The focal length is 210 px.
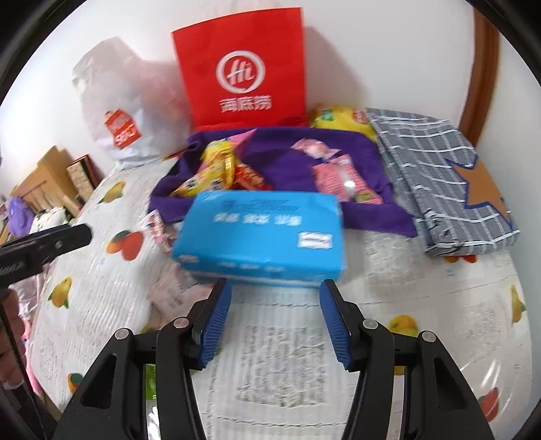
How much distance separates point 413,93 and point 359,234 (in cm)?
41.5

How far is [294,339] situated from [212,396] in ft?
0.308

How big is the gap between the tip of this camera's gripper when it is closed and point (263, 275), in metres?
0.051

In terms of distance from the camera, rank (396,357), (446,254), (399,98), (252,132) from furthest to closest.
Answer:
(399,98)
(252,132)
(446,254)
(396,357)

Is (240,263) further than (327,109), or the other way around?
(327,109)

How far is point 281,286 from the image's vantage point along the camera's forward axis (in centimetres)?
20.0

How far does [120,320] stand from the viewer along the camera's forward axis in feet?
0.597

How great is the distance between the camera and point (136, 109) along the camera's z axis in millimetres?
285

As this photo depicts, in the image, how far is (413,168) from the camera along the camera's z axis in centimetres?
23.7

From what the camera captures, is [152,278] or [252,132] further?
[252,132]

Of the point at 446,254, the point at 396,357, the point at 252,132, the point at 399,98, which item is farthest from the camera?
the point at 399,98

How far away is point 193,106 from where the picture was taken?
0.337m

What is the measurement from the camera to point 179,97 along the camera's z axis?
1.169 ft

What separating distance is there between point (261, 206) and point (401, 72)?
46.1 centimetres

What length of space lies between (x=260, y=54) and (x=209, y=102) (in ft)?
0.444

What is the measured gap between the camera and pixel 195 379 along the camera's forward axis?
14.5 cm

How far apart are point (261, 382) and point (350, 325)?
0.401 feet

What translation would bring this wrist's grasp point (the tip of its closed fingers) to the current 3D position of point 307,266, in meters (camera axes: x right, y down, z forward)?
(0.025, -0.008, 0.030)

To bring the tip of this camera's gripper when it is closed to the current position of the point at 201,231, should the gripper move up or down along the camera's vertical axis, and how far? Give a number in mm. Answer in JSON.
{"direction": "up", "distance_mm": 36}

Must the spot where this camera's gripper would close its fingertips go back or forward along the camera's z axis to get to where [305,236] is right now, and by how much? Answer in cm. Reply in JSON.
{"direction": "forward", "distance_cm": 4.2}

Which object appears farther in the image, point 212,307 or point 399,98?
point 399,98

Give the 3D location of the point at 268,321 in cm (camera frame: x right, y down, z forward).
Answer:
(-0.6, 8.6, 18.4)

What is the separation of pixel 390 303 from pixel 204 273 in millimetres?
192

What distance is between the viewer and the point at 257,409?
0.128 m

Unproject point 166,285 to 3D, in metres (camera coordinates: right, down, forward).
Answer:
(-0.103, 0.052, 0.173)

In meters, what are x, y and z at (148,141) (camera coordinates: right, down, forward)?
(-0.263, -0.185, 0.349)

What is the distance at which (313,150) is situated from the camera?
0.326 m
